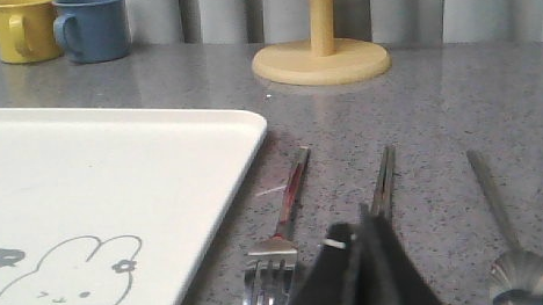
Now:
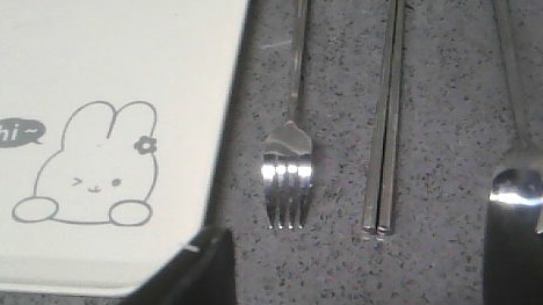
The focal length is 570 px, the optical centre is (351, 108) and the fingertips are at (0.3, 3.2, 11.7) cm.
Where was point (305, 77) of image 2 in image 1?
[295, 219]
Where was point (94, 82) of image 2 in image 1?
[85, 224]
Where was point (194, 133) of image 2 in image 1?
[176, 257]
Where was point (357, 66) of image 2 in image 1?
[348, 211]
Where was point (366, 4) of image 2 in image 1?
[357, 173]
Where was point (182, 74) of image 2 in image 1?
[175, 217]
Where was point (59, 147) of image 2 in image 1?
[34, 269]
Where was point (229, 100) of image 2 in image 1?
[216, 232]
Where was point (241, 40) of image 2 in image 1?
[236, 192]
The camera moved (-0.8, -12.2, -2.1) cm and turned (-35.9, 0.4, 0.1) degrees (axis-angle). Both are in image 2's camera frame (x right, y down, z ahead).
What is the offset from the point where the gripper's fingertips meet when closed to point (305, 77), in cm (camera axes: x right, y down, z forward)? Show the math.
In image 1: (295, 219)
Lens distortion: small
Without the rotation = (295, 219) rotated by (35.9, -0.4, -0.1) degrees = (286, -156)
Shift in y = -156 - 77 = -233 px
Pixels from centre = -156 - 108 = -264 px
Depth = (focal length · move down - pixels from centre · move ahead) / shift = (570 · (-12.2) - (-264) · (-2.1)) / (-233) = (-6954 - 554.4) / (-233) = -7508.4 / (-233) = 32.2 cm
Right of the camera = (x - centre x) · depth / focal length = (305 - 351) · 32.2 / 570 = -2.6 cm
Down from the camera = (y - centre y) · depth / focal length = (77 - 108) · 32.2 / 570 = -1.8 cm
From the fingertips = (right, down, depth) - fingertips = (-2.6, -1.8, 32.2) - (0.3, 3.2, 11.7) = (-2.9, -5.0, 20.5) cm
Between the fingers? no
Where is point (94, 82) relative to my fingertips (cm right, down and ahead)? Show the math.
In image 1: (85, 224)
Lens distortion: small
Without the rotation = (85, 224) rotated by (35.9, -0.4, -0.1) degrees = (60, -150)
Shift in y = -150 - 82 = -232 px
Pixels from centre = -150 - 108 = -258 px
Depth = (focal length · move down - pixels from centre · move ahead) / shift = (570 · (-12.2) - (-258) · (-2.1)) / (-232) = (-6954 - 541.8) / (-232) = -7495.8 / (-232) = 32.3 cm
Right of the camera ≈ -14.4 cm
Down from the camera ≈ -1.4 cm
From the fingertips = (right, down, depth) - fingertips = (-14.4, -1.4, 32.3) - (0.3, 3.2, 11.7) = (-14.7, -4.6, 20.6) cm
Between the fingers? no
